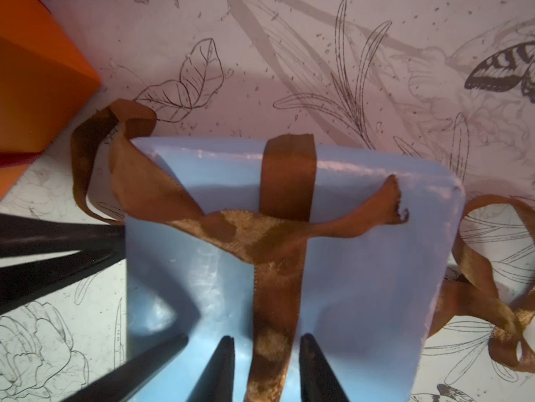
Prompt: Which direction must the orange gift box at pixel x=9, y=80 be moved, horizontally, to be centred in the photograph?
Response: right

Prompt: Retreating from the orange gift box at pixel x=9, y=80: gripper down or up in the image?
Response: down

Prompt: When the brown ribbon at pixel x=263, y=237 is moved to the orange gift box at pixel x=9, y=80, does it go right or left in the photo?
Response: left

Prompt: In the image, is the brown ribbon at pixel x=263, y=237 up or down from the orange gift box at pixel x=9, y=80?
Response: down

